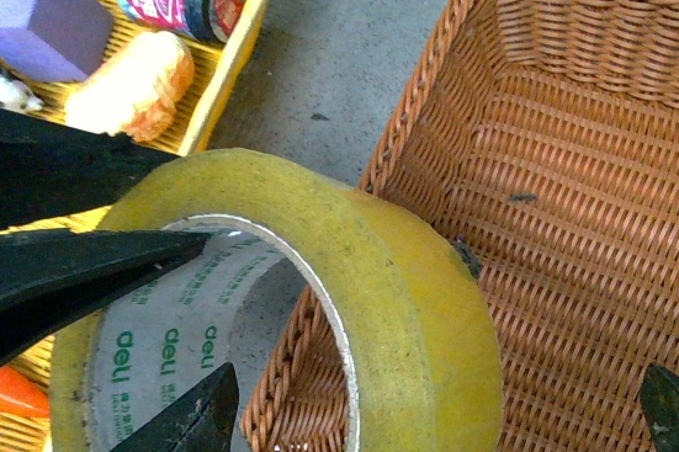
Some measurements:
<question>Need the vertical delta between the gripper's pointing axis and the yellow basket at 22,439 in gripper coordinates.</question>
<answer>Offset is 180 mm down.</answer>
<question>lateral offset of the yellow basket at 22,439 from the end effector's fingertips.</question>
<answer>Should be 241 mm to the left.</answer>
<question>What's the approach-axis offset to the yellow basket at 22,439 from the fingertips?</question>
<answer>135 mm or so.</answer>
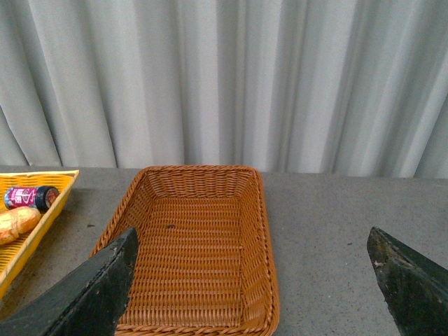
<question>Need the vertical delta between the gripper's pointing axis and the yellow basket at 11,262 in gripper coordinates.</question>
<answer>Offset is 235 mm down.</answer>
<question>lateral offset of the yellow basket at 11,262 from the end effector's fingertips.</question>
<answer>Should be 307 mm to the left.</answer>
<question>What's the approach-axis offset to the yellow basket at 11,262 from the fingertips?</question>
<answer>195 mm or so.</answer>
